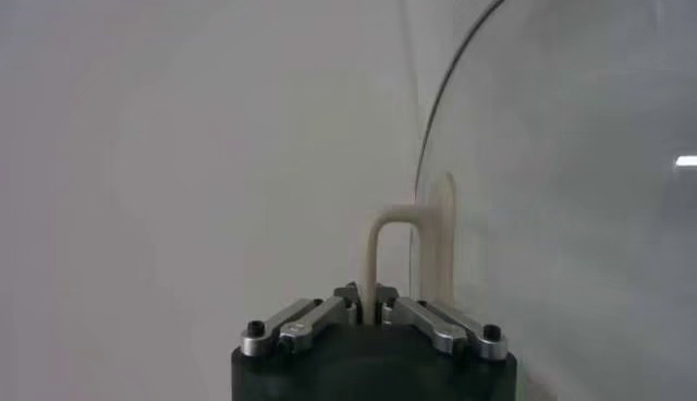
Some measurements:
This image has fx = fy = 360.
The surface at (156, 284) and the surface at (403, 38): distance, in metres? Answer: 0.545
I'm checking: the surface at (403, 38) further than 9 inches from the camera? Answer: yes
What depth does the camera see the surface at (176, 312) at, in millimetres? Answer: 582
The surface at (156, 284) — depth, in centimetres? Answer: 57.1
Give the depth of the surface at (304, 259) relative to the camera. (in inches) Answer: 23.1
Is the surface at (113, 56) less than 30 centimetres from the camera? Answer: no
